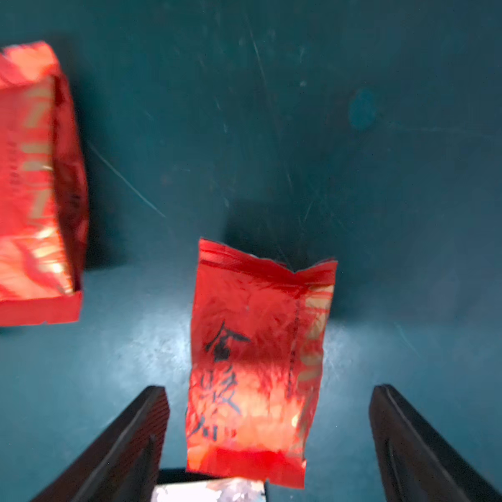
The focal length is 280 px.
For the tool tip to get to the red tea bag at x=260, y=311, move it 0.1 cm to the left, 1.8 cm up and 2.4 cm forward.
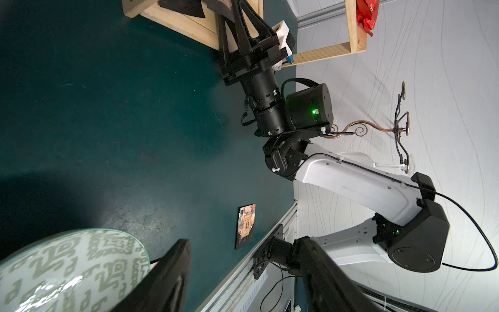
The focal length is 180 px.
For the tool tip to get to the green-patterned bowl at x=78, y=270, move it 15.5 cm to the left, 7.8 cm down and 3.5 cm forward.
